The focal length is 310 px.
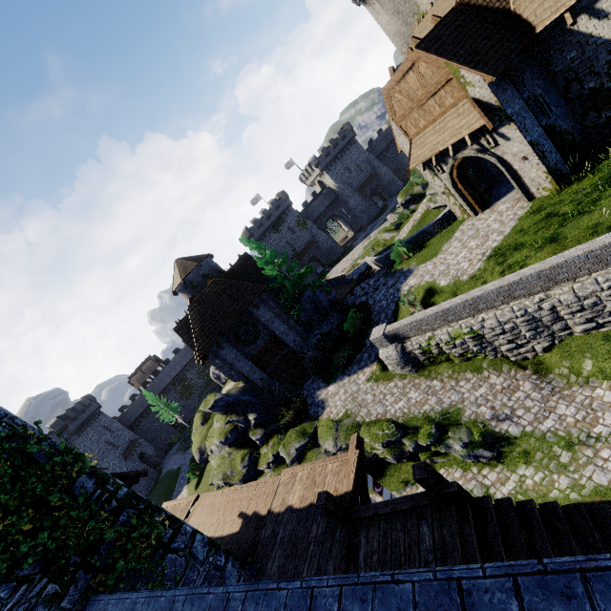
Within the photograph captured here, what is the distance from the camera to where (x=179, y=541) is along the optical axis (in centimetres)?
863

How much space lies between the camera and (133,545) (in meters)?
7.91

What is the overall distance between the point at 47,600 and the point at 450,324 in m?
16.2

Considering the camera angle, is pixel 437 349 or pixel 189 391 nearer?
pixel 437 349

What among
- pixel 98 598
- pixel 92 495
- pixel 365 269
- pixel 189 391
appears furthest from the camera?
pixel 189 391

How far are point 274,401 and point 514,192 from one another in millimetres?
20520

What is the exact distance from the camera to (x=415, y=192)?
3734 cm

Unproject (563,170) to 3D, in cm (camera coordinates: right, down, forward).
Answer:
(1169, -611, 1383)

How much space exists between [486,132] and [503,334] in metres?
9.32

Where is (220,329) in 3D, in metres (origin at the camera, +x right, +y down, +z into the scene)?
(-6.21, 1.77, 22.20)

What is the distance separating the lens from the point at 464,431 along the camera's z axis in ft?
44.1

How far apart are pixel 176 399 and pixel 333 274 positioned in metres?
39.7

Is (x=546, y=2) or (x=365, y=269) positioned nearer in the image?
(x=546, y=2)

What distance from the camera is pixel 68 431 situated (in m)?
43.8

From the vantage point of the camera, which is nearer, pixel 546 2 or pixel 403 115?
pixel 546 2

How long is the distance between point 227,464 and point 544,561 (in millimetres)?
24355

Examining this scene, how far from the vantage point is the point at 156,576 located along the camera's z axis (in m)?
7.98

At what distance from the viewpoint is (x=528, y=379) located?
13.4 metres

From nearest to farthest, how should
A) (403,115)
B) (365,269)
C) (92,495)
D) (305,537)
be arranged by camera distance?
(92,495)
(305,537)
(403,115)
(365,269)

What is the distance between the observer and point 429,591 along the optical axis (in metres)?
2.21

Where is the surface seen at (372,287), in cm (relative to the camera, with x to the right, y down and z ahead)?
(513, -135, 2328)

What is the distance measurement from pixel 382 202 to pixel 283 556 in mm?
68833

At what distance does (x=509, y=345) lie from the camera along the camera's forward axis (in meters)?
13.7
